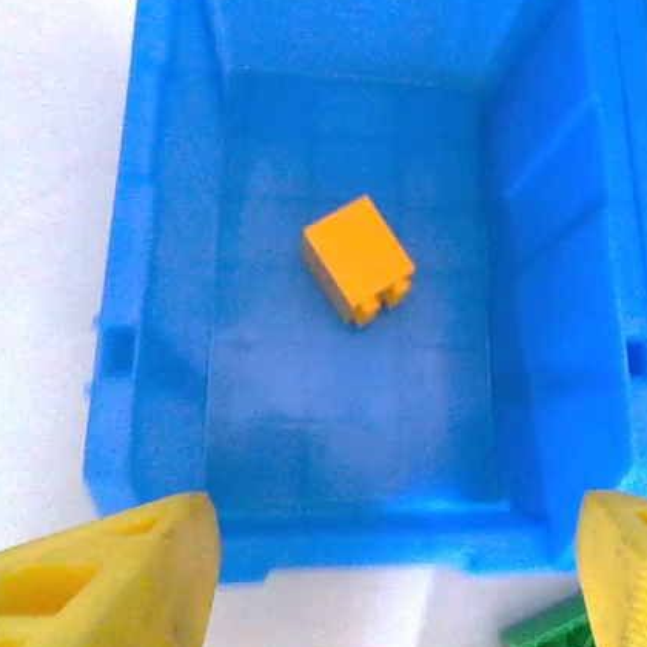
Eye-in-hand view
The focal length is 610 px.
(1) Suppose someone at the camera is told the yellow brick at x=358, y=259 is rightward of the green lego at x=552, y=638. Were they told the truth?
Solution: No.
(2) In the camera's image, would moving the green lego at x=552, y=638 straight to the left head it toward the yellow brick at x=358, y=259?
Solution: Yes.
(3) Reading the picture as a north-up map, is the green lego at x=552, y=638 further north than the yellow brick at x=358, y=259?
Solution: No.
